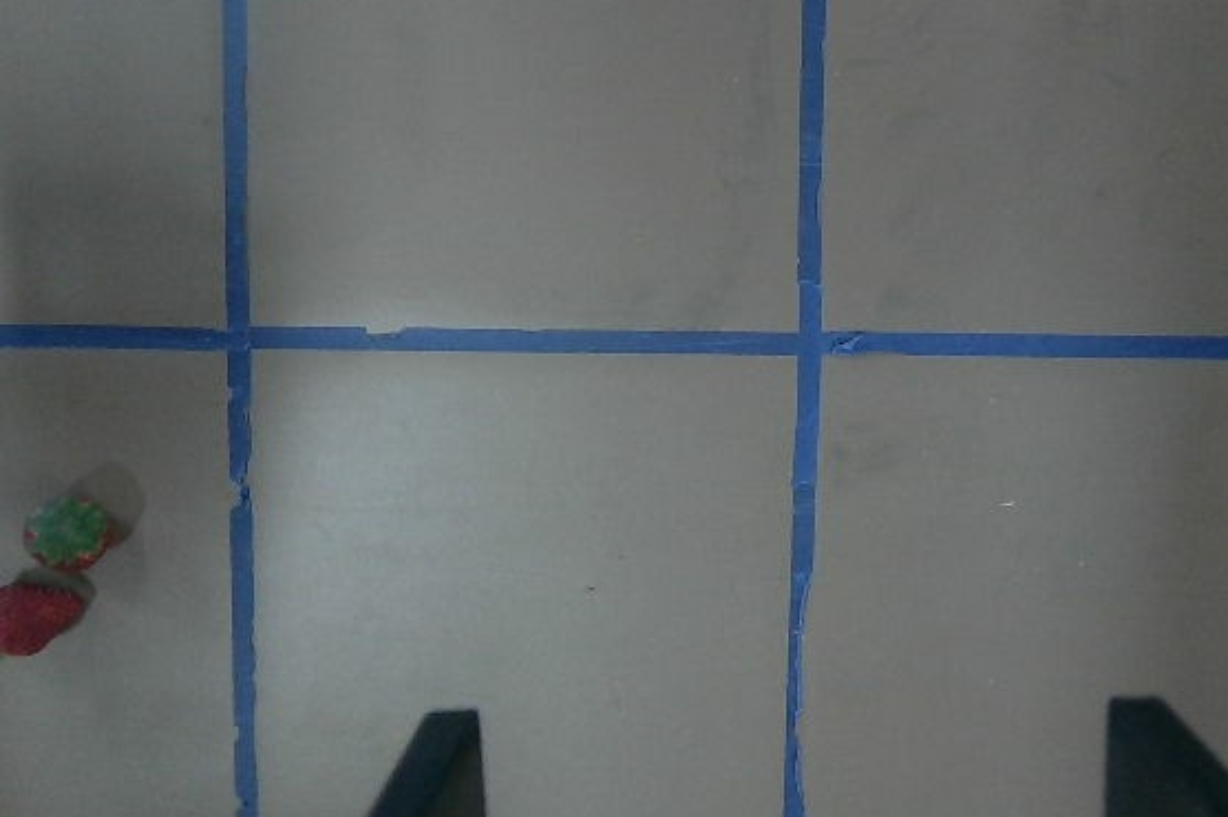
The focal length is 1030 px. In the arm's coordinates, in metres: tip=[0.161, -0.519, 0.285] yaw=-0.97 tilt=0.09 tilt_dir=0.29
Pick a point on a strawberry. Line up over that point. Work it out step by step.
Strawberry: at (36, 610)
Going straight down, the gripper lands at: (727, 481)
Gap right in the picture: about -0.289 m
Gap up in the picture: about -0.045 m
Picture right, in the arm's axes = (cos(yaw), sin(yaw)) = (cos(-0.97), sin(-0.97)) = (0.565, -0.825)
Picture up, in the arm's axes = (-sin(yaw), cos(yaw)) = (0.825, 0.565)
Move = gap right * picture right + gap up * picture up = -0.289 * (0.565, -0.825) + (-0.045) * (0.825, 0.565) = (-0.200, 0.213) m
New position = tip + move = (0.161, -0.519) + (-0.200, 0.213) = (-0.039, -0.306) m
Distance to move = sqrt((-0.200)^2 + 0.213^2) = 0.292 m
Already lined up (within 0.02 m)? 0.292 >= 0.02, so no
